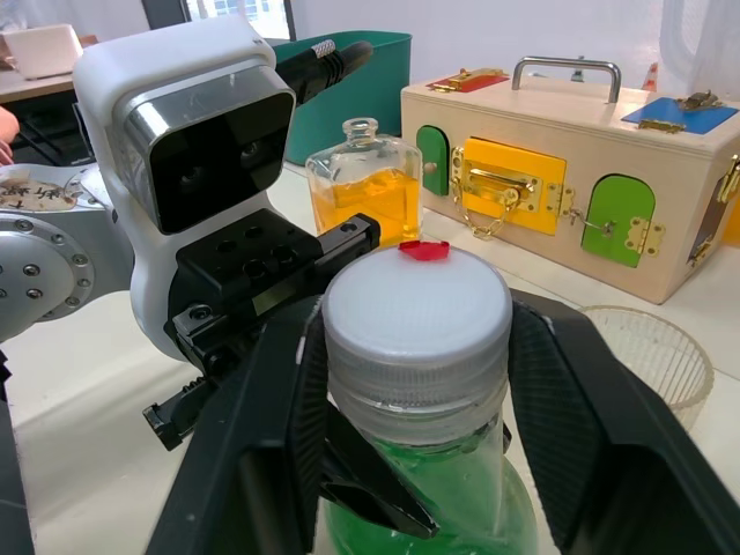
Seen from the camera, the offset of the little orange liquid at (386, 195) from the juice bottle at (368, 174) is 1.6 cm to the right, 1.6 cm down and 1.1 cm forward.
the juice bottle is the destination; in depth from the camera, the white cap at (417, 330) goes farther
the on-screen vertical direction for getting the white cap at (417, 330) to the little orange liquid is up
